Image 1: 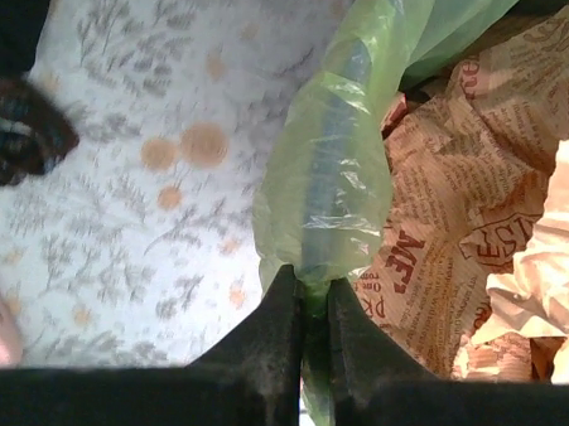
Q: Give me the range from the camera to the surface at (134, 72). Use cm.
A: 42.7
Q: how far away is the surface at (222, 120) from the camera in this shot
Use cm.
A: 42.4
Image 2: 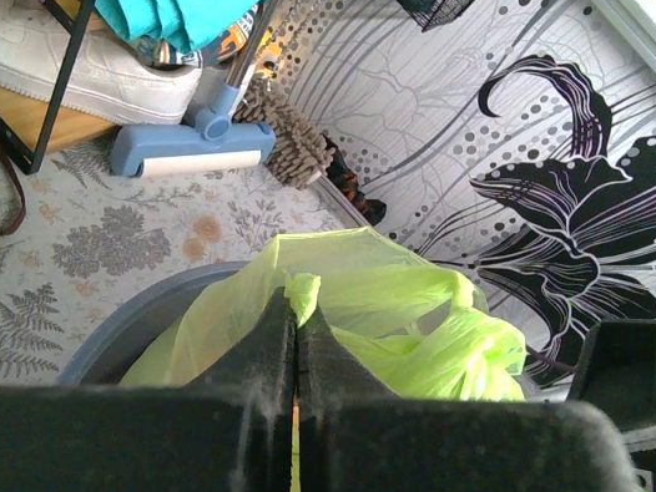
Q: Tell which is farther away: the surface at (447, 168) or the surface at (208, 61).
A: surface at (447, 168)
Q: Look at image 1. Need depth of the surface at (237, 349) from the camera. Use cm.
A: 8.7
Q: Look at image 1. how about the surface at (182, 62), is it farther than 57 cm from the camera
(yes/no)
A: No
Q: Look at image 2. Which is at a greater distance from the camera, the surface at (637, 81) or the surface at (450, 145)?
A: surface at (450, 145)
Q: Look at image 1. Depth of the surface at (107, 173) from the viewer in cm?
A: 44.4
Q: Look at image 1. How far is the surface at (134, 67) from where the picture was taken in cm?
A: 42.6
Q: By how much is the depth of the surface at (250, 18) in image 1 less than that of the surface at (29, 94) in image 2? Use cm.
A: 10.0
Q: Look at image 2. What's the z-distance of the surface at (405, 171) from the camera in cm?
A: 84.2
